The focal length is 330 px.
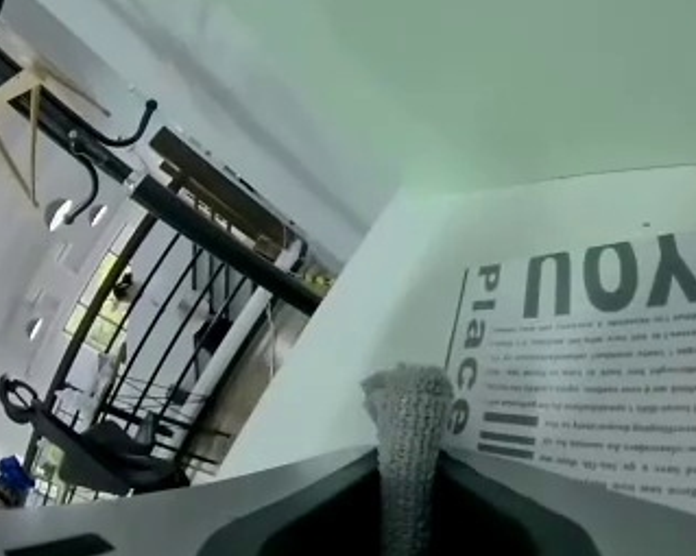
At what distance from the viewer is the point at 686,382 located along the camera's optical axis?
0.056m

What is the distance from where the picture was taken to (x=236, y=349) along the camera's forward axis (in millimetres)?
2514

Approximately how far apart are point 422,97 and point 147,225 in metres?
2.637

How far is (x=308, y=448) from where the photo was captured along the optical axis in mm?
197

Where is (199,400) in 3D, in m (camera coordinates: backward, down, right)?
(-2.426, 0.925, -1.166)

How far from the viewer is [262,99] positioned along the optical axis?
0.482m

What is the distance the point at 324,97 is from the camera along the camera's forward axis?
0.224 m

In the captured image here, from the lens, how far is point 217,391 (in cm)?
246.6

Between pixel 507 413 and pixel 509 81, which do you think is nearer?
pixel 507 413

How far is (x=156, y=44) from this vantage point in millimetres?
523

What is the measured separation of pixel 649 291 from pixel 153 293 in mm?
3412

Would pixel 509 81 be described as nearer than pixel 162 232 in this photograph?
Yes

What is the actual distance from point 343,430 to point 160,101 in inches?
39.30

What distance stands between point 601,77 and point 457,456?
0.535ft

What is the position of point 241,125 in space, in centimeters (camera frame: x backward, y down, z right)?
(-63.7, -30.5, -22.1)

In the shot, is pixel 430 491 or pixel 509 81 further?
pixel 509 81

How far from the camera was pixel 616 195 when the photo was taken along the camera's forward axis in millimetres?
134
